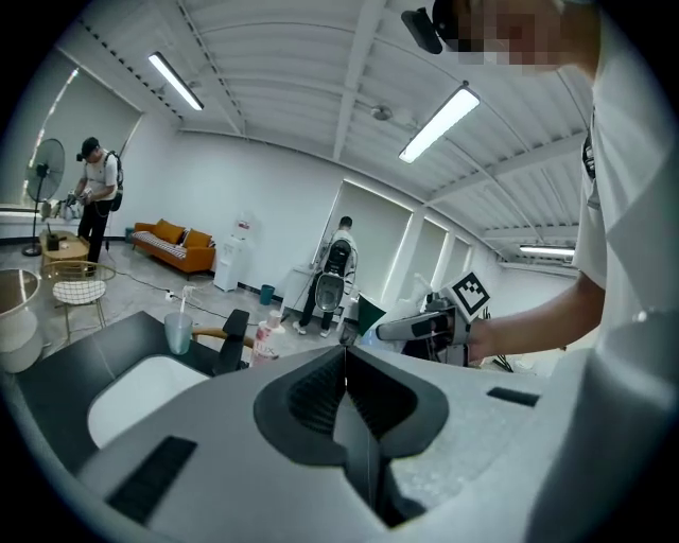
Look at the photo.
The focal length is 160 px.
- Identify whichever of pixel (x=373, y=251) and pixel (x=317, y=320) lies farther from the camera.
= pixel (x=373, y=251)
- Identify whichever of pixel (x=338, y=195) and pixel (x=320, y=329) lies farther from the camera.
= pixel (x=338, y=195)
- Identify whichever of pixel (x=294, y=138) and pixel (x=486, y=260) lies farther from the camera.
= pixel (x=486, y=260)
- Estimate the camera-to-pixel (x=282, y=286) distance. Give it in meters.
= 2.7
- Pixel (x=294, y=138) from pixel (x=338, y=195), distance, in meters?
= 1.3
